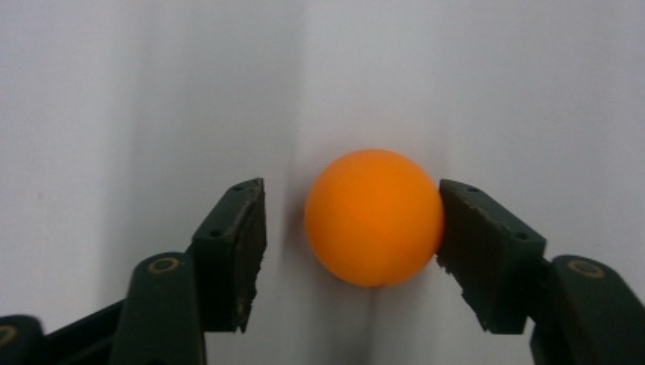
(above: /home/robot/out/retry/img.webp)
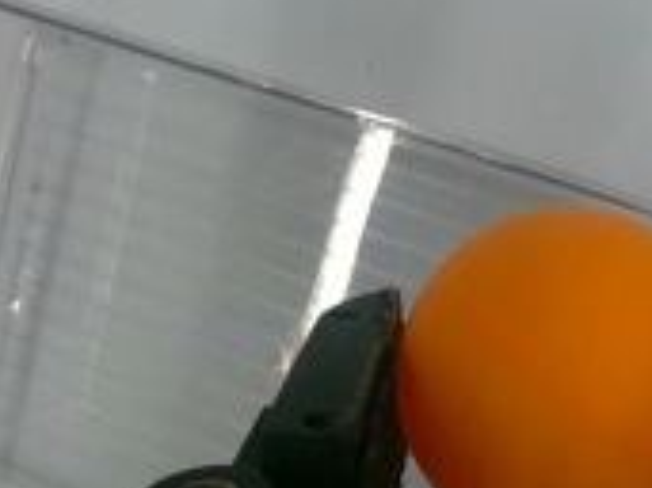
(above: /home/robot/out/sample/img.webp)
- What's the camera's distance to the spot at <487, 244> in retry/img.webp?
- ~3 inches
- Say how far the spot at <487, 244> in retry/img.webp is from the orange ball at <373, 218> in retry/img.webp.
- ~1 inch
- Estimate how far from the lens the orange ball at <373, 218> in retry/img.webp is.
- ~3 inches
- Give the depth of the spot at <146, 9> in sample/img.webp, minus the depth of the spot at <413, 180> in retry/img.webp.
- 8 inches
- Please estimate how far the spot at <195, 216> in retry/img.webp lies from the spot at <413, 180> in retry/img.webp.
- ~3 inches
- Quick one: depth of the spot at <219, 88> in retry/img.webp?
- ~5 inches
